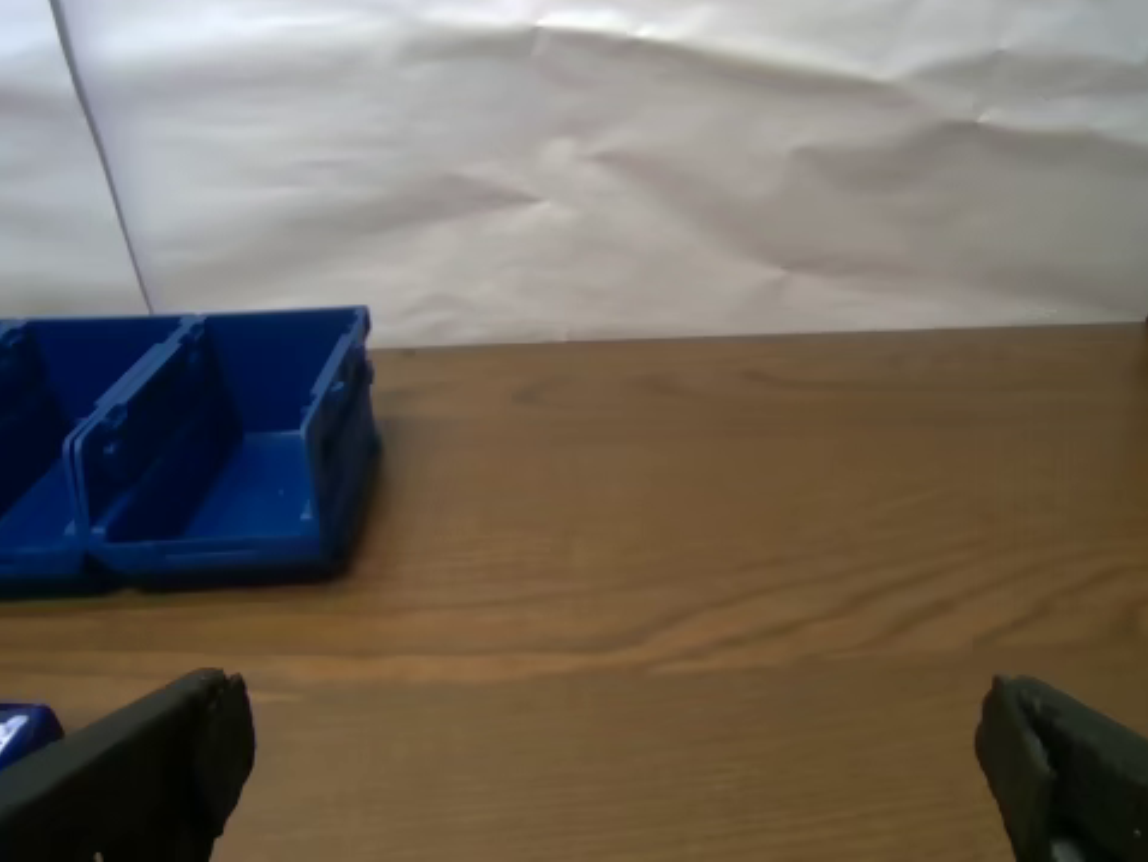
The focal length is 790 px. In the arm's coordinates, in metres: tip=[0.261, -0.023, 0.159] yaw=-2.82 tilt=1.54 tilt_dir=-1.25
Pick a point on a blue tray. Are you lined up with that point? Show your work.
Blue tray: pixel (123, 455)
Spot straight below the gripper: below the picture
Gap right in the picture ~ -0.230 m
Gap up in the picture ~ 0.224 m
Picture right, in the arm's axes = (cos(yaw), sin(yaw)) = (cos(-2.82), sin(-2.82)) = (-0.949, -0.316)
Picture up, in the arm's axes = (-sin(yaw), cos(yaw)) = (0.316, -0.949)
Move = gap right * picture right + gap up * picture up = -0.230 * (-0.949, -0.316) + 0.224 * (0.316, -0.949) = (0.289, -0.140) m
Target = tip + move = (0.261, -0.023) + (0.289, -0.140) = (0.550, -0.163) m
Length of the move = sqrt(0.289**2 + (-0.140)**2) = 0.321 m
Lined up (within 0.02 m)? 0.321 >= 0.02, so no
